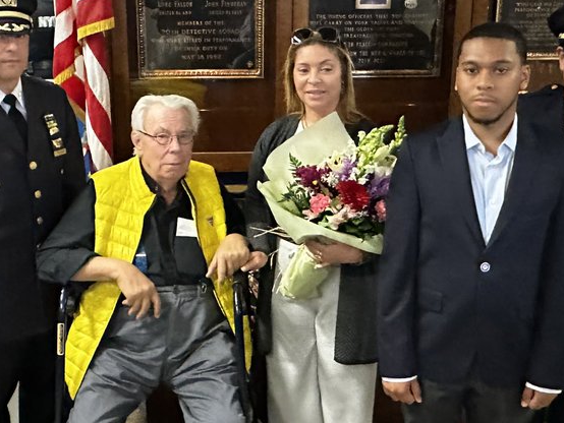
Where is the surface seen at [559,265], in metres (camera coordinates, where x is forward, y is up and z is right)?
(2.05, -0.14, 0.73)

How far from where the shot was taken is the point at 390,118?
3586mm

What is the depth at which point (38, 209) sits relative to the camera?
2.34 m

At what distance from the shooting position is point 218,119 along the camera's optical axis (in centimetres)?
349

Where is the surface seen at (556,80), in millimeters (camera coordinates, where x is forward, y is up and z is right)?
(3593, 613, 1278)

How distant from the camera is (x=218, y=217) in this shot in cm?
247

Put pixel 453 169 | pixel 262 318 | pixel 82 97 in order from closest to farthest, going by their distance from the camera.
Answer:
pixel 453 169, pixel 262 318, pixel 82 97

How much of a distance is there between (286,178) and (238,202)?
0.61 metres

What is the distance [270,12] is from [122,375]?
1.76 m

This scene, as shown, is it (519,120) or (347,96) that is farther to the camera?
(347,96)

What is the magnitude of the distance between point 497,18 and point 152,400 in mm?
2219

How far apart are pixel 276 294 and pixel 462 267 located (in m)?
0.69

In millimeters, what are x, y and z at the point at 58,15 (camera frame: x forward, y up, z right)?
(3224, 848, -968)

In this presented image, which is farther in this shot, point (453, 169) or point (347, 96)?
point (347, 96)

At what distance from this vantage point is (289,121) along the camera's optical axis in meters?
2.59

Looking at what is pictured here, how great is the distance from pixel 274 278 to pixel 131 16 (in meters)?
1.45

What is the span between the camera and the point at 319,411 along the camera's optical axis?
2574 millimetres

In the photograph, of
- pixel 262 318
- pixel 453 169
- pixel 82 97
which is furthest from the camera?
pixel 82 97

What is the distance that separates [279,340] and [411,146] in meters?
0.82

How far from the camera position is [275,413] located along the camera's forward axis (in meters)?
2.59

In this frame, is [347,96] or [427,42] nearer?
[347,96]

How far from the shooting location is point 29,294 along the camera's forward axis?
2.35m

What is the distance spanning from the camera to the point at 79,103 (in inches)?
130
